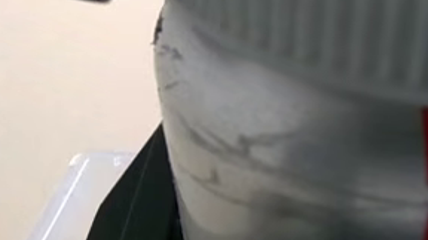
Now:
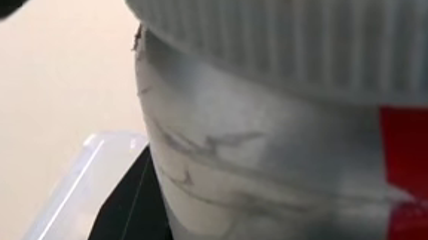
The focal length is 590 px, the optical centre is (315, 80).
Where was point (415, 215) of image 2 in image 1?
moved
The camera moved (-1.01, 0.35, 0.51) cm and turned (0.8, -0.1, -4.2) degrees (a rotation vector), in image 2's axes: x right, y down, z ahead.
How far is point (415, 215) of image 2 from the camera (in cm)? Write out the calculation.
Same point in image 1: it moved, so can't triangulate
Estimated depth: about 5.9 cm
